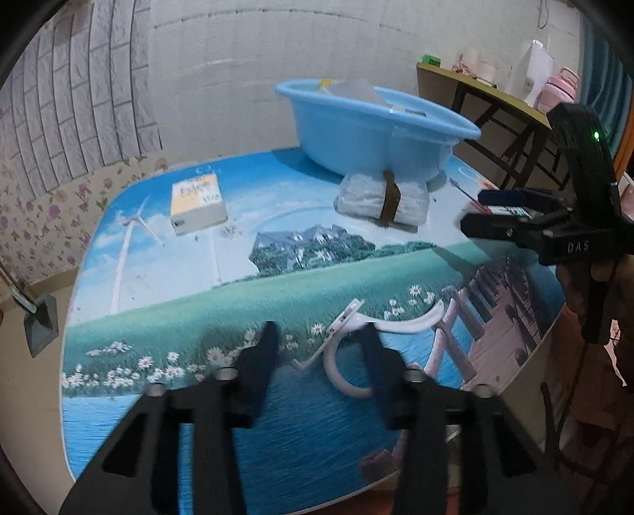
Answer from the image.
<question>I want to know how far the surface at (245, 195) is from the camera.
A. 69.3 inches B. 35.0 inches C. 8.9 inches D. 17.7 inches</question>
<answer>C</answer>
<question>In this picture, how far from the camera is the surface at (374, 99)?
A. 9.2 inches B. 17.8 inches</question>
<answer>A</answer>
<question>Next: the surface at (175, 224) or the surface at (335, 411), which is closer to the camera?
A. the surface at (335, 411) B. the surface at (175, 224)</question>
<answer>A</answer>
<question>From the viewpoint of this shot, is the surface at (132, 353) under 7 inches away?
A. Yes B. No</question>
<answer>A</answer>
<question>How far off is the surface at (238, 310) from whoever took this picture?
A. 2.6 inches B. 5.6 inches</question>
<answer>B</answer>
